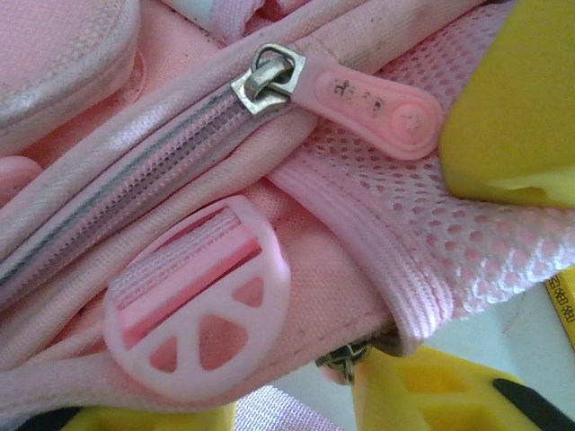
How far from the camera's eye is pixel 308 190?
0.235 feet

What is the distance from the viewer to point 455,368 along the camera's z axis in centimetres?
6.8

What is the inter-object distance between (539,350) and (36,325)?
19.0 centimetres

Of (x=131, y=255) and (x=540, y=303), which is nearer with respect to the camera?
(x=131, y=255)

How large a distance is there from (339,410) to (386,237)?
108 mm

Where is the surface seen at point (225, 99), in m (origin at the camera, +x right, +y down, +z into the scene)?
(-0.013, -0.024, 0.072)

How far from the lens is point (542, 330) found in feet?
0.531

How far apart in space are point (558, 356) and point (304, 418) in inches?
4.73

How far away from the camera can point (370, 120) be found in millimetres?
69

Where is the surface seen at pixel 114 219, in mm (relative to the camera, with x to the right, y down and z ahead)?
(-35, 1, 71)

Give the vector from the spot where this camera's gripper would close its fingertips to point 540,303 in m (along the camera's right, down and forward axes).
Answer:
(0.119, 0.008, 0.073)

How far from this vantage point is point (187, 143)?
0.071m

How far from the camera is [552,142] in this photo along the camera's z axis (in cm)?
4.2

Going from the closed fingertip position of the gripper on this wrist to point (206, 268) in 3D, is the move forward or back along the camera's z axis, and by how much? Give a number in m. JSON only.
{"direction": "back", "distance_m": 0.029}

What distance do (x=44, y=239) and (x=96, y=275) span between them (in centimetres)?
1.2

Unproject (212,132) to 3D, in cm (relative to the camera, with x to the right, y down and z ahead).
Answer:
(-1.5, -1.7, 7.1)

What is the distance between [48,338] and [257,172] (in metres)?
0.053

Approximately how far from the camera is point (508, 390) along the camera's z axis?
0.198 feet

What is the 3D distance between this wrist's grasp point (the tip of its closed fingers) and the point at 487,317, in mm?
114

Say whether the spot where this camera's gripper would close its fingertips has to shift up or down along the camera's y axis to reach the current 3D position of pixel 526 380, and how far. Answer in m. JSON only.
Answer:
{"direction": "down", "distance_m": 0.037}

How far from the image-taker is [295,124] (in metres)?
0.075

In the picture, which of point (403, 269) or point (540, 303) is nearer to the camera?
point (403, 269)

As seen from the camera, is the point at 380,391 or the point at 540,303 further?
the point at 540,303

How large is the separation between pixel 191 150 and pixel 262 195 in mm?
17

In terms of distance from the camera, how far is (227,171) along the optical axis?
74mm
